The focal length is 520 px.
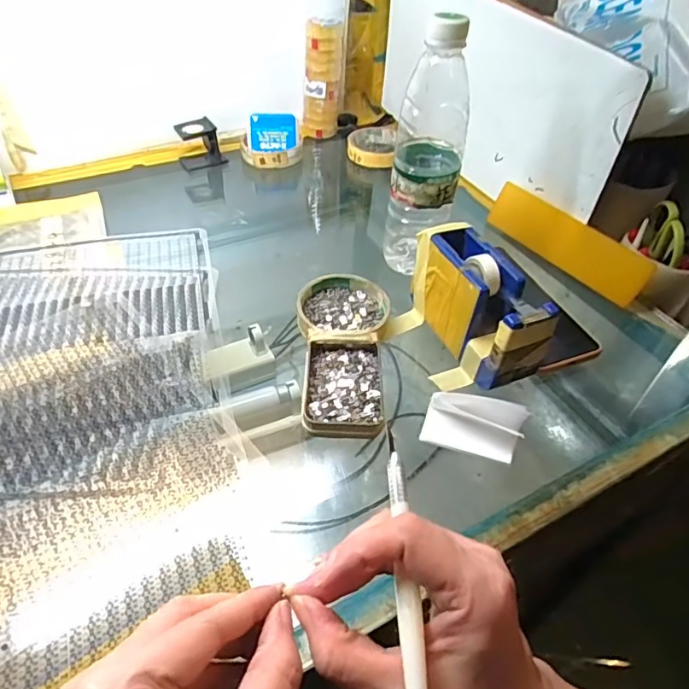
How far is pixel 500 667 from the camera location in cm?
20.5

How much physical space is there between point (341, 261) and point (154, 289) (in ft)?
1.653

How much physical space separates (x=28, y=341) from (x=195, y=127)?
1.189 ft

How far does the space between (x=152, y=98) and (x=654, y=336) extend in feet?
2.234

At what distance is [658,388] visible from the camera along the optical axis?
0.569 metres

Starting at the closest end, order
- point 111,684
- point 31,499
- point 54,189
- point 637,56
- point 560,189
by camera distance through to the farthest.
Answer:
point 111,684, point 31,499, point 637,56, point 560,189, point 54,189

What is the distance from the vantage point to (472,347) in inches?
16.96

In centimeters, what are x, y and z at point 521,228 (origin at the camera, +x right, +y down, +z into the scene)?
(20.0, -13.1, 59.2)

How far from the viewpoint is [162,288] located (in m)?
0.494

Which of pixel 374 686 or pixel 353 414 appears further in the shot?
pixel 353 414

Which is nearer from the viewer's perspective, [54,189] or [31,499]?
[31,499]

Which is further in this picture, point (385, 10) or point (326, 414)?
point (385, 10)

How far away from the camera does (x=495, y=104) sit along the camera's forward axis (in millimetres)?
613

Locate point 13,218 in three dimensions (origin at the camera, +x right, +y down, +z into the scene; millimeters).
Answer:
(-361, -138, 567)

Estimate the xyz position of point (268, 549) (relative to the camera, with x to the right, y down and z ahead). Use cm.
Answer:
(-7.6, 20.4, 52.3)

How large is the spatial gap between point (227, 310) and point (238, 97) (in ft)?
0.996

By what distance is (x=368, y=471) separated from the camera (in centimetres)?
58.7

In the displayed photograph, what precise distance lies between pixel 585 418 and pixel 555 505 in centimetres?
30.2

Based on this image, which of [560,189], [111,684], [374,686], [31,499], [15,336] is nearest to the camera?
[111,684]

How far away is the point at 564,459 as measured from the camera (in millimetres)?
601

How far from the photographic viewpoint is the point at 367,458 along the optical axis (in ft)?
1.926

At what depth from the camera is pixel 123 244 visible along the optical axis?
0.542 metres

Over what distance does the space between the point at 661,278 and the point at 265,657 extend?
0.495 m
